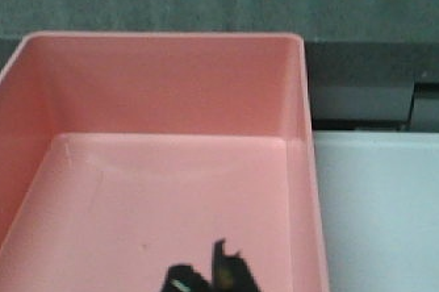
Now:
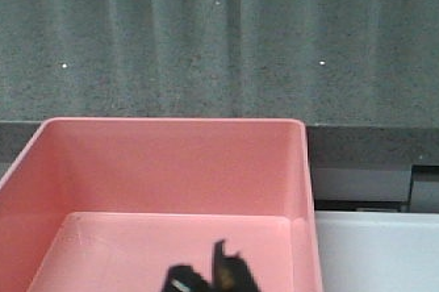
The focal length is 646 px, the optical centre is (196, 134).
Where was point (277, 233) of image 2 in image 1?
[273, 154]
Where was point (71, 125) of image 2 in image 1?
[54, 41]
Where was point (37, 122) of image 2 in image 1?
[18, 38]
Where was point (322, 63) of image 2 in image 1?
out of view
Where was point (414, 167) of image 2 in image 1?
[417, 85]
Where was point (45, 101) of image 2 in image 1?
[26, 14]
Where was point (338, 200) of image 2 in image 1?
[337, 119]
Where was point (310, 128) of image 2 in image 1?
[309, 43]
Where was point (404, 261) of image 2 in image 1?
[402, 182]
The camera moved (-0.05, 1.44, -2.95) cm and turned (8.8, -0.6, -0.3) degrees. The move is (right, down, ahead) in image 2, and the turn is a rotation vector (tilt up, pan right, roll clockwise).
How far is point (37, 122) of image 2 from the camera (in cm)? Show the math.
Match in image 1: (18, 38)
Lens distortion: small
With the camera's turn undone = (18, 38) rotated by (-8.8, 0.6, 0.3) degrees = (27, 137)
Shift in y = 137 - 122 = 15 px
Pixels from centre = 137 - 134 = 3 px
Depth = (focal length * move down - pixels from centre * move ahead) / shift = (646 * 1.44 - 3 * (-2.95)) / 15 = (930.24 - (-8.85)) / 15 = 939.09 / 15 = 62.6 cm
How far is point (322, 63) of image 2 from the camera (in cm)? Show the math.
Match in image 1: out of view, so can't triangulate
Depth ~ 74.5 cm
